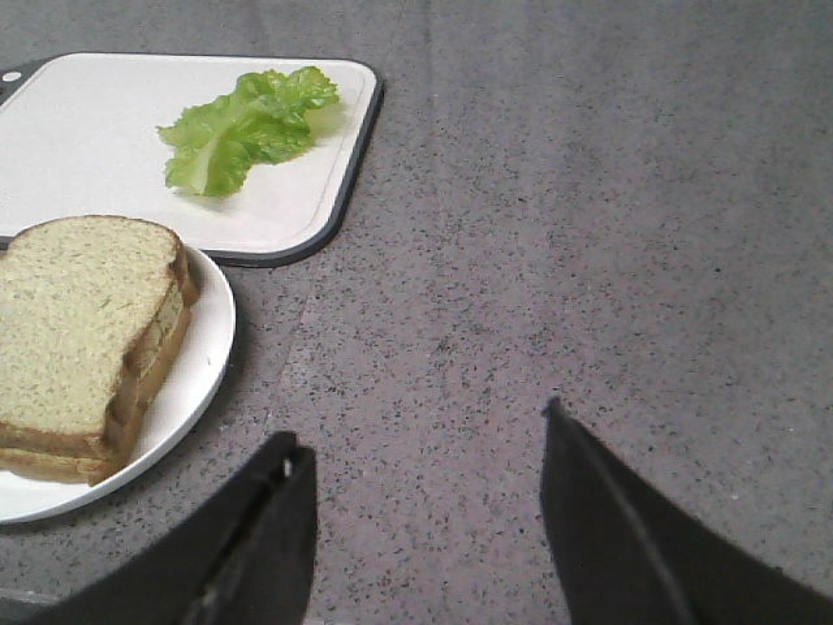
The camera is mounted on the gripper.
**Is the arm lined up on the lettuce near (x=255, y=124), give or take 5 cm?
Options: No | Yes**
No

